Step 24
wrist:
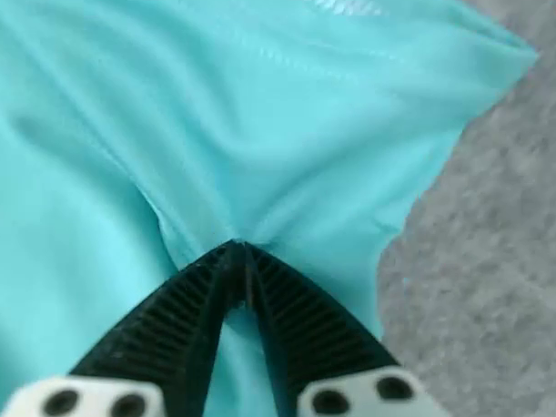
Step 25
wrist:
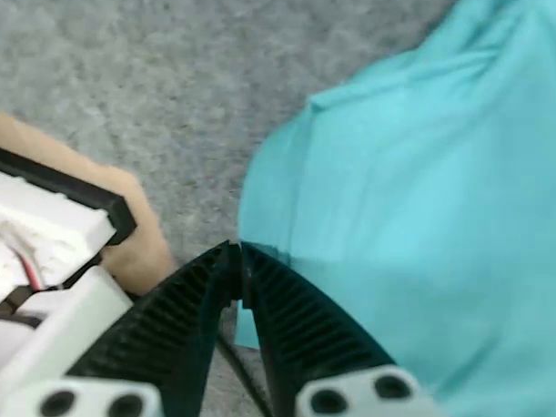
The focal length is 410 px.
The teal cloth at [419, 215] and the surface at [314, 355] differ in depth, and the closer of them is the surface at [314, 355].
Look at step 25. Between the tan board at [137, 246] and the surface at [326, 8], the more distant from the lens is the tan board at [137, 246].
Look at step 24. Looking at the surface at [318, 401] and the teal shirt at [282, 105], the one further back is the teal shirt at [282, 105].
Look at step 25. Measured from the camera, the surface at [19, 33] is 114 mm away.
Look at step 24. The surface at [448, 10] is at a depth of 102 mm.
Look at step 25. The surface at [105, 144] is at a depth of 129 mm.
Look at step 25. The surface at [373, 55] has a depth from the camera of 96 mm.
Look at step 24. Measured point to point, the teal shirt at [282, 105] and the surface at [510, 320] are 103 mm apart.
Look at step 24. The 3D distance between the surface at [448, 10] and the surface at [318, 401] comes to 94 mm.
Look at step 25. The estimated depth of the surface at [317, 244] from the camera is 125 mm.
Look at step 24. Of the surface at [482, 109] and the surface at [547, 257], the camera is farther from the surface at [547, 257].
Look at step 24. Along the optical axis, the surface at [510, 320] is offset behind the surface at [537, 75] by 28 mm.
